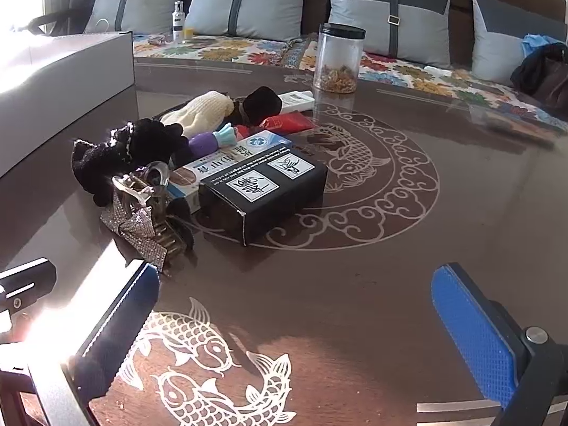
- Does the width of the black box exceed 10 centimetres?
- No.
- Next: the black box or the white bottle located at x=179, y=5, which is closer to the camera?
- The black box.
